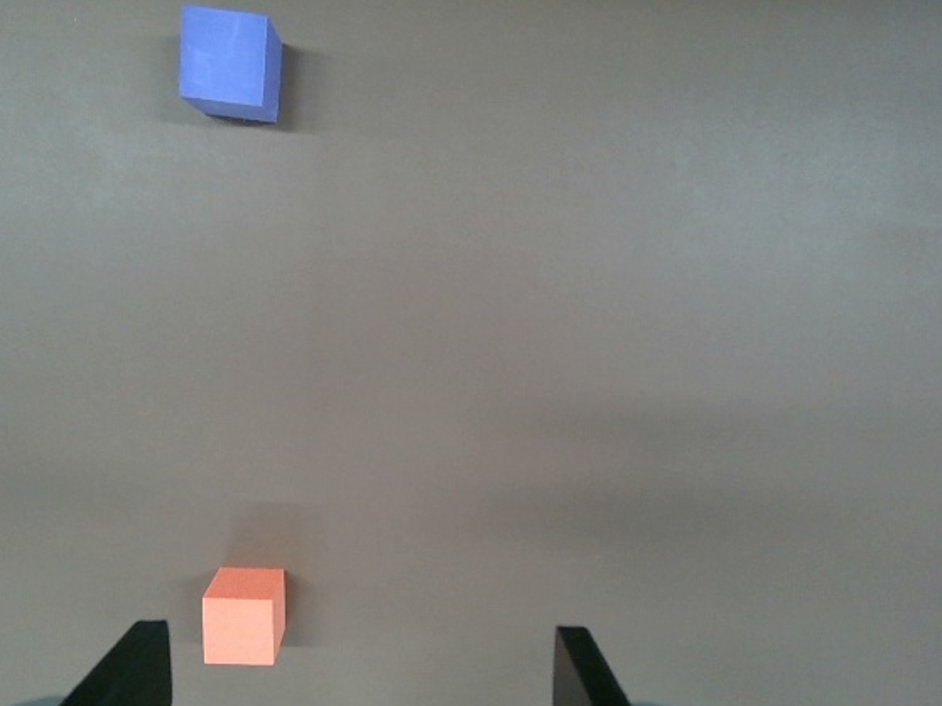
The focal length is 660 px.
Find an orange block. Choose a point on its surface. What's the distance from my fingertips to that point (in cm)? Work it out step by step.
Where the fingertips would meet: pixel (368, 637), depth ≈ 16.4 cm
Orange block: pixel (243, 607), depth ≈ 55.6 cm
Ahead = object depth - fingertip depth = 55.6 - 16.4 = 39.2 cm
Right of the fingertips ≈ -13.2 cm
Down from the fingertips ≈ 11.7 cm
Total distance = √(ahead² + right² + down²) = √(39.2² + (-13.2)² + 11.7²) = 43.0 cm
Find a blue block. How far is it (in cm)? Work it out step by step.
Position in the image: (232, 49)
Edge pixels: (181, 60), (281, 67)
Size in pixels = √((281 - 181)² + (67 - 60)²) = 100 px
Real size ≈ 7.1 cm
Depth = focal length × real size / size in pixels = 660 × 7.1 / 100 = 46.9 cm
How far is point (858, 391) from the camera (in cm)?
58.4
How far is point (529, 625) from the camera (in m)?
0.626
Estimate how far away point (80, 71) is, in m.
0.508
